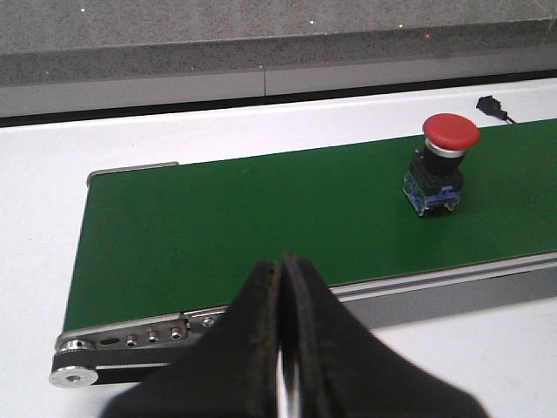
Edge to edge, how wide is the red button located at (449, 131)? My estimate is 36 millimetres.
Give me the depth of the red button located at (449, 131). 288 millimetres or so.
